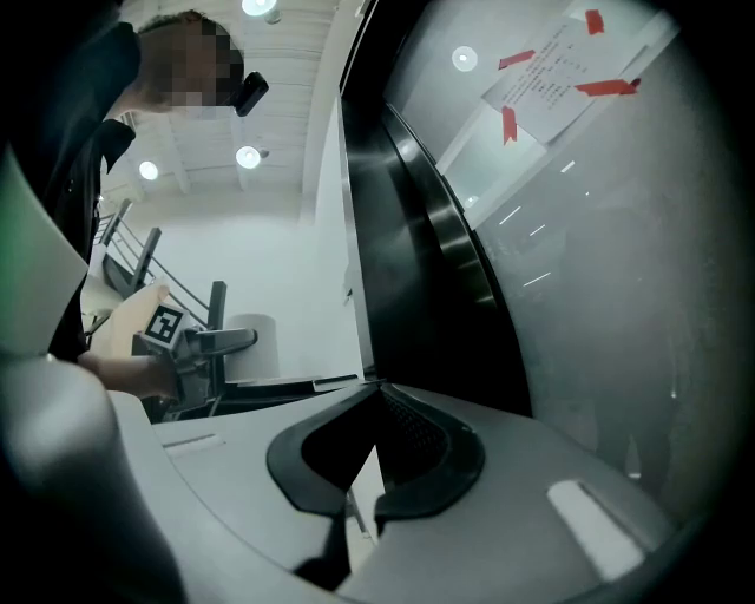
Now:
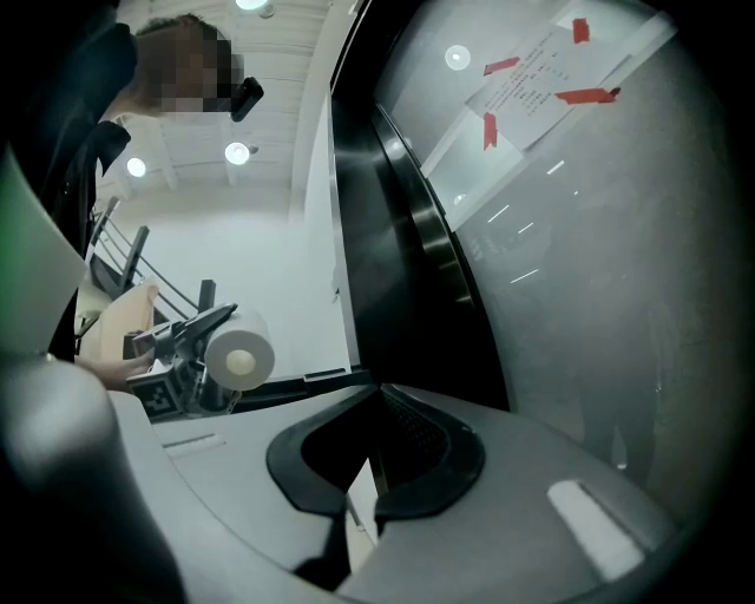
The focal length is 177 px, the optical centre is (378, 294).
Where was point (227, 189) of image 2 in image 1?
[238, 192]
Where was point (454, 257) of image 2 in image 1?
[475, 256]
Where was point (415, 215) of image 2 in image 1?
[432, 214]
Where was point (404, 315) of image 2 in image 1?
[421, 318]
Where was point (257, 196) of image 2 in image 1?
[269, 200]
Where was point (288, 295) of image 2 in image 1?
[298, 297]
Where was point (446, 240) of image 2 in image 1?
[466, 238]
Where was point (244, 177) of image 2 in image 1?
[255, 181]
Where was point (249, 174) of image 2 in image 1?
[260, 177]
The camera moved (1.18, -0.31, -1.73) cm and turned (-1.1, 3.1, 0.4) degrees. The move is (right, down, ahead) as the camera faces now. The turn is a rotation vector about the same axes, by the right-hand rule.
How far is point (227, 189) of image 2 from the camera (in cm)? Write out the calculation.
Match in image 1: (238, 192)
Lens distortion: too large to triangulate
Estimated depth: about 349.7 cm
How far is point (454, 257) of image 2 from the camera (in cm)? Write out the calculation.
Match in image 1: (475, 256)
Lens distortion: too large to triangulate
Estimated depth: about 36.3 cm
